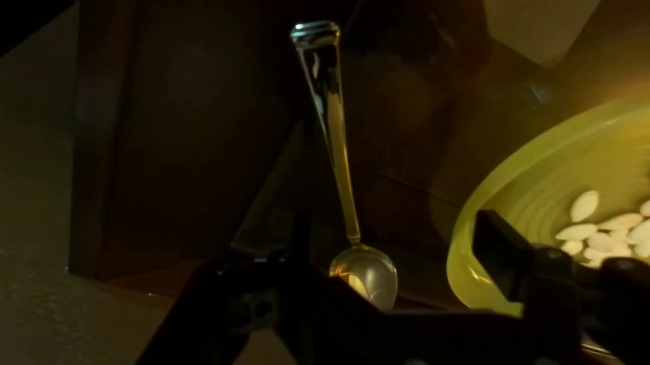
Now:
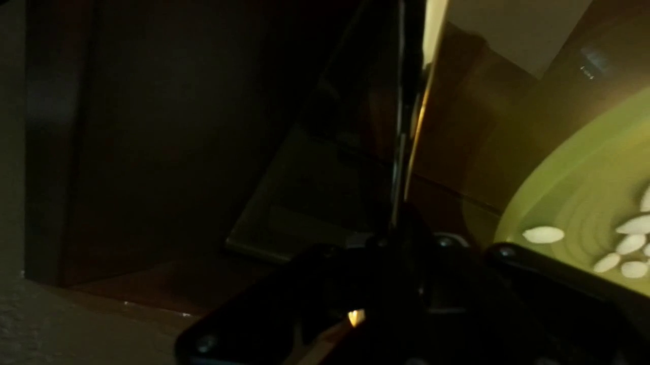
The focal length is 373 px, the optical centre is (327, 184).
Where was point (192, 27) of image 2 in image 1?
[195, 94]
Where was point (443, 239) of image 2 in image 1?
on the gripper
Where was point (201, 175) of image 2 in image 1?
[207, 195]
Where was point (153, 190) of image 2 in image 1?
[170, 206]
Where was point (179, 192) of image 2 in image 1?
[190, 207]
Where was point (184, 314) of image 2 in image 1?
hidden
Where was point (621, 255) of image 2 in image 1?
[567, 255]
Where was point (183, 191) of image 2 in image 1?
[193, 207]
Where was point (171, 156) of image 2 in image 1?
[183, 181]
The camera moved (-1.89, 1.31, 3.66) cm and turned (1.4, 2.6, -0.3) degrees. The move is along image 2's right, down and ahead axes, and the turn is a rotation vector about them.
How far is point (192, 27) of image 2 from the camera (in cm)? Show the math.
Match in image 1: (195, 94)
Lens distortion: small
Without the rotation = (195, 94) rotated by (-1.4, -2.6, 0.3) degrees = (177, 101)
Shift in y = 101 - 27 = 74 px
Pixels from centre = 101 - 184 = -83 px
Depth = (focal length * move down - pixels from centre * move ahead) / shift = (373 * 1.31 - (-83) * 3.66) / 74 = (488.63 - (-303.78)) / 74 = 792.41 / 74 = 10.7 cm
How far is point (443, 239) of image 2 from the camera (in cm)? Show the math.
Match in image 1: it moves with the camera, so can't triangulate
Depth: about 13.0 cm
